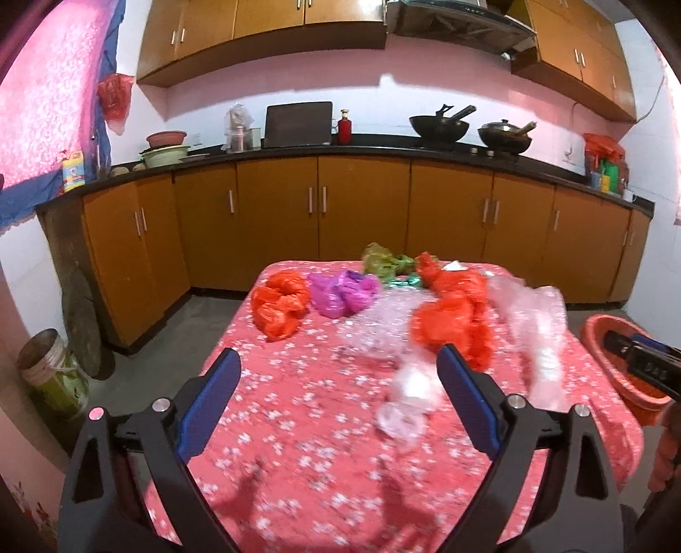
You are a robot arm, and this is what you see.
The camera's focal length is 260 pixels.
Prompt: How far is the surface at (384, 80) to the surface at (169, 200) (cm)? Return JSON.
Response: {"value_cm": 140.9}

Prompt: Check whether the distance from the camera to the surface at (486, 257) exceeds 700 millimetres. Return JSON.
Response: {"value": true}

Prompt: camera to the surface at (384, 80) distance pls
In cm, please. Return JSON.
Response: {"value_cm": 126.0}

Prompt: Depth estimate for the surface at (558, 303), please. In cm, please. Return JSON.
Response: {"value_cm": 32.6}

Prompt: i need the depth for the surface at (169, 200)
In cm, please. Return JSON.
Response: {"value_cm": 108.3}

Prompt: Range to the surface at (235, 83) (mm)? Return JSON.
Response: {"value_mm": 1327}

